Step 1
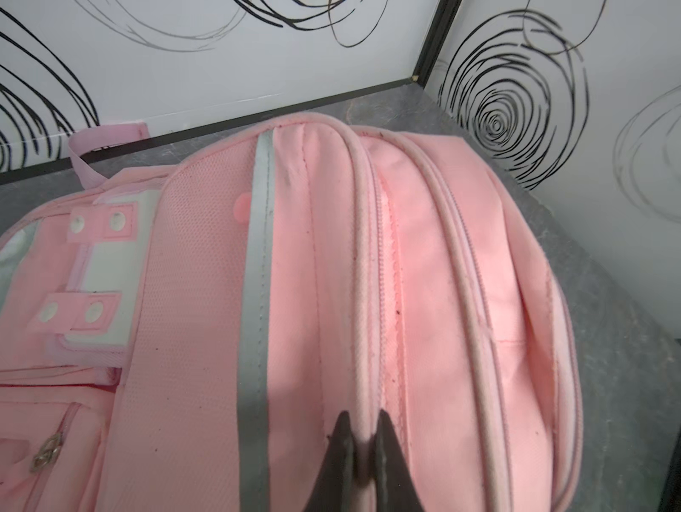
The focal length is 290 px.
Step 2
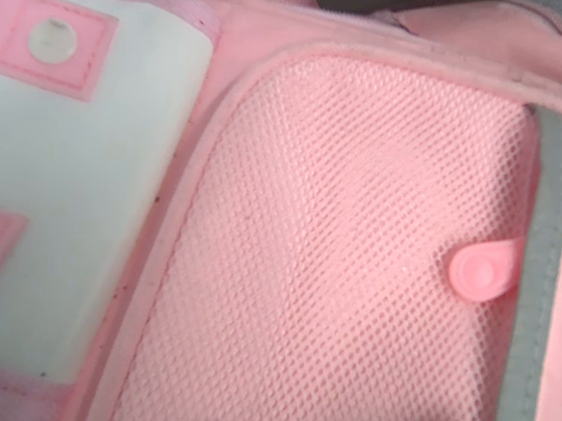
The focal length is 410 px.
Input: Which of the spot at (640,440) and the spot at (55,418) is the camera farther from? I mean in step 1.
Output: The spot at (640,440).
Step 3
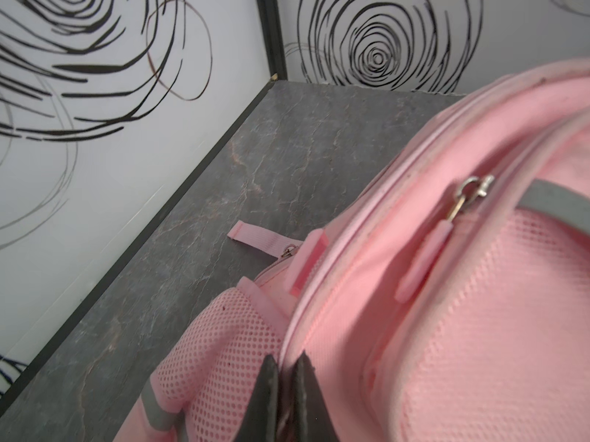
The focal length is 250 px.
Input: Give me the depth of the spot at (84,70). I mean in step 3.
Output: 26.5 cm.
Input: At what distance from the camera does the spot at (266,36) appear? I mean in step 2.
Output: 14.0 cm.
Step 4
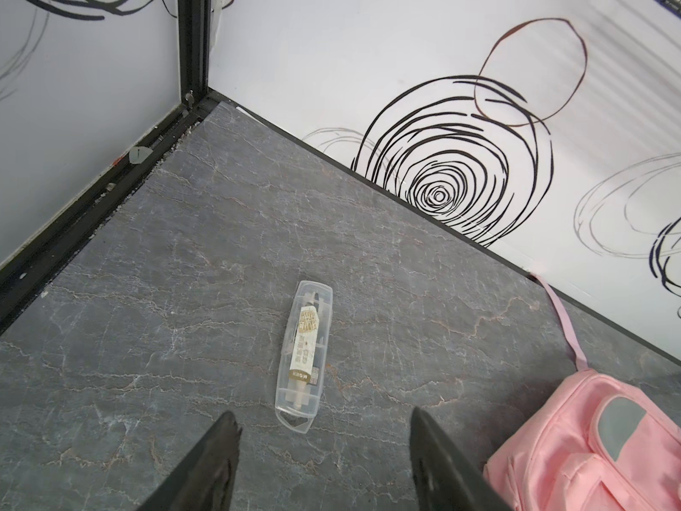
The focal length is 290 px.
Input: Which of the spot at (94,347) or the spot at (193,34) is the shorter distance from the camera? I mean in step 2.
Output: The spot at (94,347).
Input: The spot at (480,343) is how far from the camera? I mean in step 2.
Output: 9.5 cm.
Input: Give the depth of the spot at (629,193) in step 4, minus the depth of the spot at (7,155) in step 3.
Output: 22.3 cm.
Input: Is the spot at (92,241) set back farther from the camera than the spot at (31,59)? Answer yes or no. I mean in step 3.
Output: Yes.
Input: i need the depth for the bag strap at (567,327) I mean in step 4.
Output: 51.9 cm.
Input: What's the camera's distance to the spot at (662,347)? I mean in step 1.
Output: 40.7 cm.
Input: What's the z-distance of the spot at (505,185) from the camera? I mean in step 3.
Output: 9.1 cm.
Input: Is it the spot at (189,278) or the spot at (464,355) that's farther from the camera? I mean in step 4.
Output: The spot at (464,355).
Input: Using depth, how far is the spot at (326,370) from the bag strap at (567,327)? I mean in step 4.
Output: 46.5 cm.
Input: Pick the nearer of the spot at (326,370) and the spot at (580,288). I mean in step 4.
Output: The spot at (326,370).
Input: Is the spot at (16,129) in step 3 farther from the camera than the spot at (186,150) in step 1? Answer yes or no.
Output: No.
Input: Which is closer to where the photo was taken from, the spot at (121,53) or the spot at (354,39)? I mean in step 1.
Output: The spot at (121,53).
